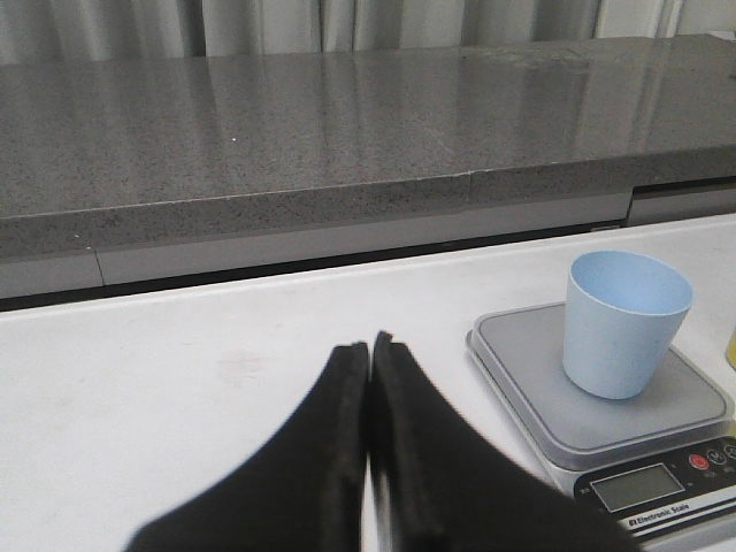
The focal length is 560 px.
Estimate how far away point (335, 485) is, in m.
0.069
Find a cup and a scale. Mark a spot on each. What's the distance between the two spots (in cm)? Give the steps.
Cup: at (604, 324), depth ≈ 35.5 cm
Scale: at (648, 457), depth ≈ 36.9 cm
Gap across the image ≈ 9.4 cm
Depth gap = 36.9 - 35.5 = 1.4 cm
Total distance = √(gap across the image² + depth gap²) = √(9.4² + 1.4²) = 9.5 cm
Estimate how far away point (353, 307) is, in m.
0.540
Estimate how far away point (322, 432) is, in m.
0.082
